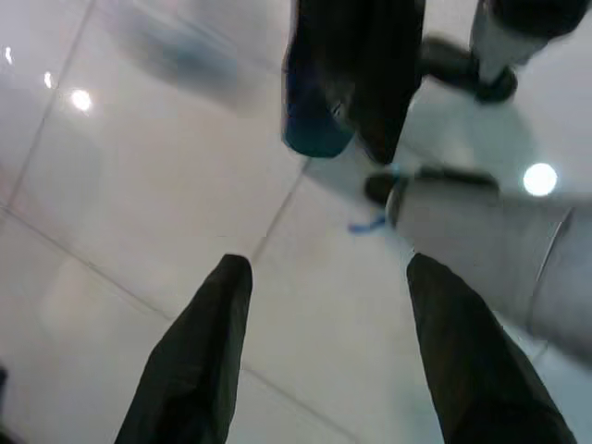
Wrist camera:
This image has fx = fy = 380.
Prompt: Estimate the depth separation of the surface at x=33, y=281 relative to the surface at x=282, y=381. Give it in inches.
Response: That's about 5.5 in.

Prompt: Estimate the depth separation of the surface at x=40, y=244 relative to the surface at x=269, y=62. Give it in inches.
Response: That's about 7.0 in.

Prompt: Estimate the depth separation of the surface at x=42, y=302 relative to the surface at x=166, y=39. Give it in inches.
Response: That's about 5.0 in.

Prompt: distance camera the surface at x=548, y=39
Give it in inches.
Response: 13.5 in.

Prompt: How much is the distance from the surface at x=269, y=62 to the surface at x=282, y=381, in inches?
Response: About 22.9 in apart.

